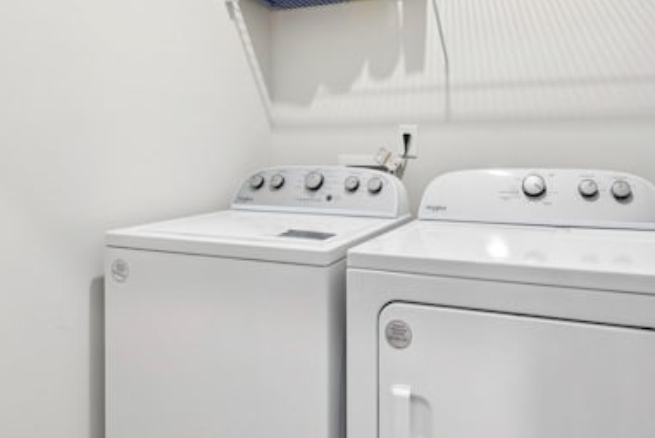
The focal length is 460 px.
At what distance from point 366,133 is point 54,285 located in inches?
45.9

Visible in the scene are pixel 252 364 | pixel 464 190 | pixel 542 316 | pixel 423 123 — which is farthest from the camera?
pixel 423 123

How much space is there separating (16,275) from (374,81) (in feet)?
4.37

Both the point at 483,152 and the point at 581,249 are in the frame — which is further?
the point at 483,152

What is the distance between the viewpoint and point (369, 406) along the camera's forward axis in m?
1.04

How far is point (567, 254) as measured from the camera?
95 cm

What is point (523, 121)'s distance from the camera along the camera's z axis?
5.35ft

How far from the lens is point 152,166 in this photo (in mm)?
1574

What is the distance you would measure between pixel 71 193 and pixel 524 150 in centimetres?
146

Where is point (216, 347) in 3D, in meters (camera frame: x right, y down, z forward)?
(-0.26, 0.30, 1.22)

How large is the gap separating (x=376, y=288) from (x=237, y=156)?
3.63 ft

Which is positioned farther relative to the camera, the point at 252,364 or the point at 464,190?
the point at 464,190

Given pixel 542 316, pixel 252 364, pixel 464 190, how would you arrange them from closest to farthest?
pixel 542 316 < pixel 252 364 < pixel 464 190

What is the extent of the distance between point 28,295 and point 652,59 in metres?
1.97

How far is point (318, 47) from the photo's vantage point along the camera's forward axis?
2.00 m

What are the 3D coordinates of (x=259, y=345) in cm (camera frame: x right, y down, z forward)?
(-15, 29, 115)

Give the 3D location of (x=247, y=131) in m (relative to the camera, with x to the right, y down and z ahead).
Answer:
(-0.32, -0.37, 1.98)

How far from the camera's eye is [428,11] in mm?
1747

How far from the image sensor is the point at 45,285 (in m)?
1.33

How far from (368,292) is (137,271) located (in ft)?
2.16

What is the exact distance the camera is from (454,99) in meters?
1.74

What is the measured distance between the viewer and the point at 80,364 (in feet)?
4.69

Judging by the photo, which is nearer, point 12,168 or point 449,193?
point 12,168
